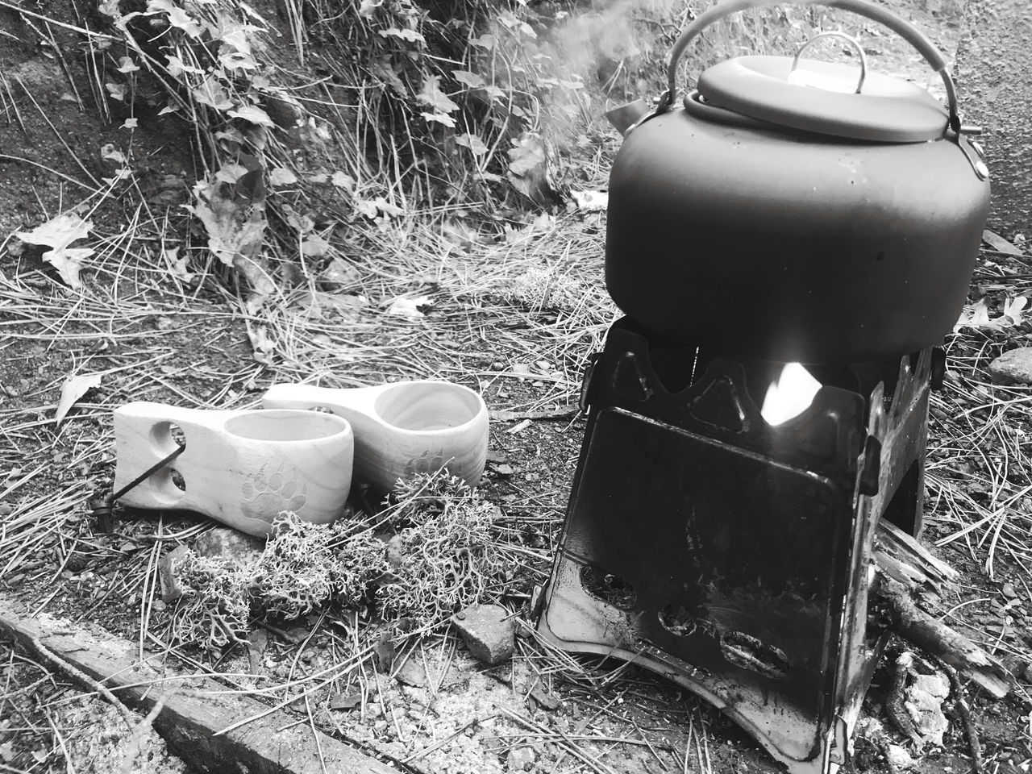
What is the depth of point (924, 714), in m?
0.466
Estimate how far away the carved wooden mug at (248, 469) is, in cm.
53.1
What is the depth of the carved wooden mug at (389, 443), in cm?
56.5
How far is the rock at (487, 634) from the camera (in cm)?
49.6
